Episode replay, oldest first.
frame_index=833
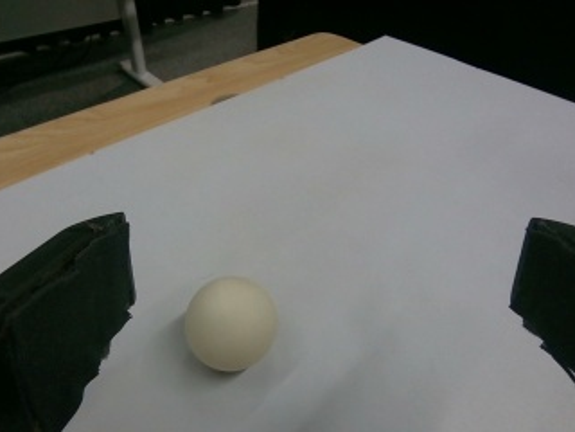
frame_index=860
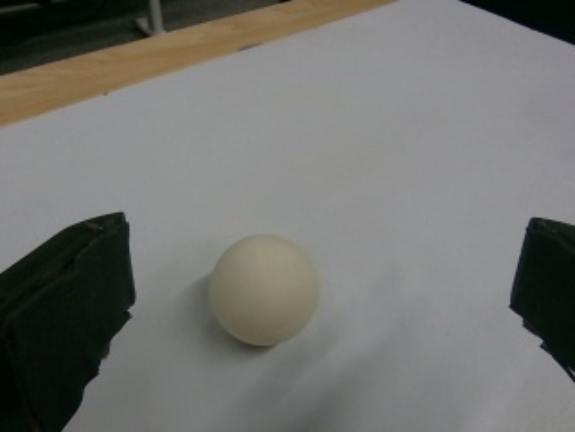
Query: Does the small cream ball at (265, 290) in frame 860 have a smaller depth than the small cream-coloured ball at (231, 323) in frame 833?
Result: Yes
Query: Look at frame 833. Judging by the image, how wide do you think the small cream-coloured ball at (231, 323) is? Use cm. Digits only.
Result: 3.9
